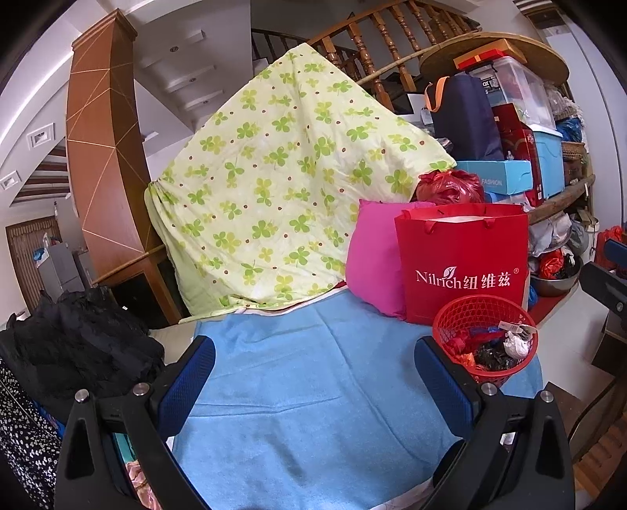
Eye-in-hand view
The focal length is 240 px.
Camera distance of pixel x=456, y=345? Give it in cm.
Its depth is about 43.3 cm.
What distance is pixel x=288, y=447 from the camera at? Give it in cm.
About 40.8 cm from the camera.
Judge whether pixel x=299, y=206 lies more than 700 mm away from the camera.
Yes
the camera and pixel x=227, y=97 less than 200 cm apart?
No
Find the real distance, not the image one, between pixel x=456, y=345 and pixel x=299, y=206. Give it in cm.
It comes to 99.0 cm.
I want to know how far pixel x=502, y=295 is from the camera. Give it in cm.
The camera is 44.3 cm from pixel x=502, y=295.
